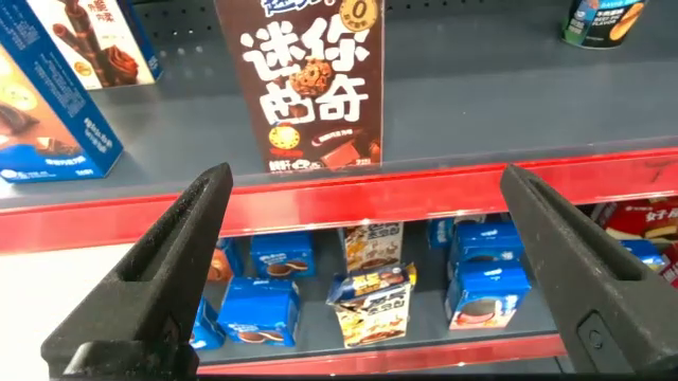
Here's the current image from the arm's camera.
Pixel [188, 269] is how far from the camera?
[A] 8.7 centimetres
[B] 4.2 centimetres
A
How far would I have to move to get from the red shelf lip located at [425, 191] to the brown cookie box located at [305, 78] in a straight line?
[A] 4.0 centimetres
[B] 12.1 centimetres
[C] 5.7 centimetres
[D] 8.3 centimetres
B
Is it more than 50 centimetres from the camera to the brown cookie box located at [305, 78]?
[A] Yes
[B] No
B
